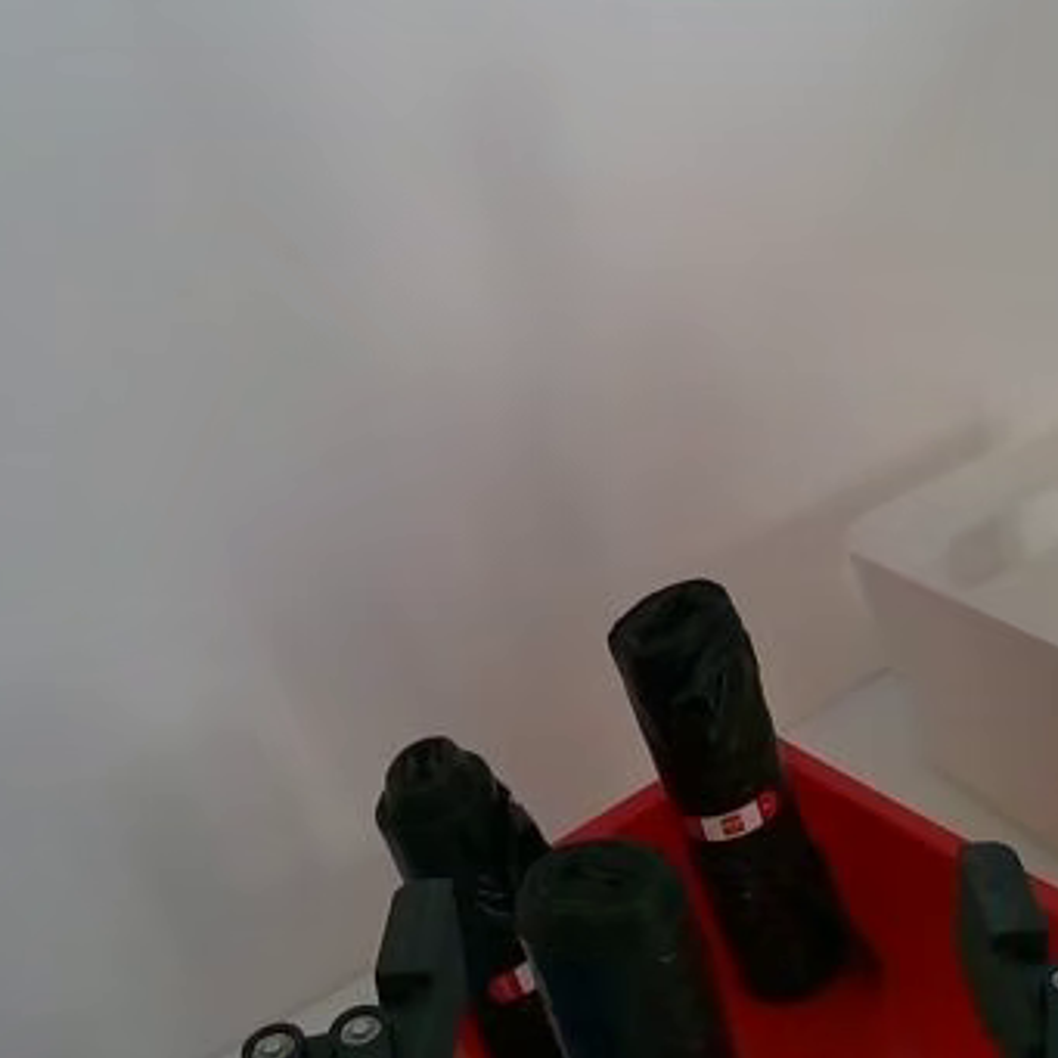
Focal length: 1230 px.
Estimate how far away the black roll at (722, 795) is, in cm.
43.2
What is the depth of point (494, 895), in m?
0.364
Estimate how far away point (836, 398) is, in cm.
61.7
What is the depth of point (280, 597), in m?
0.503
